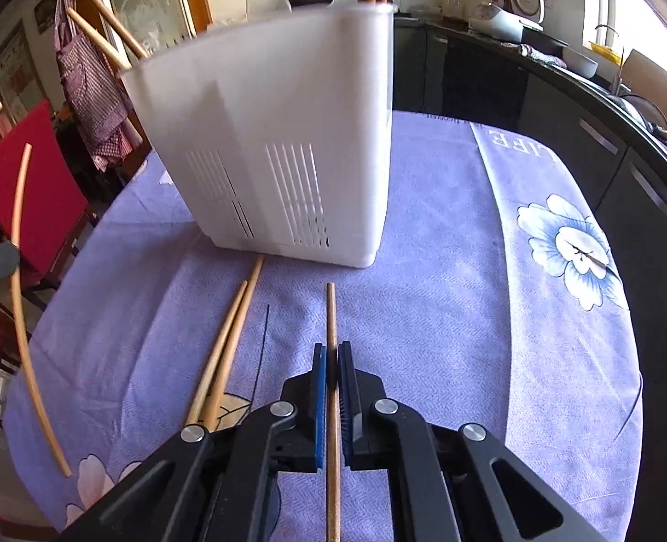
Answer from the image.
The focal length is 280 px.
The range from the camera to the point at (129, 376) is 15.4 centimeters.
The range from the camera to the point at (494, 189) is 23.4 centimeters.
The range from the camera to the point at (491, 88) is 72.7 centimeters.
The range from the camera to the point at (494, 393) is 13.3 centimeters.
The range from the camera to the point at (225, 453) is 6.2 centimeters.
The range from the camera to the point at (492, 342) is 15.1 centimeters.
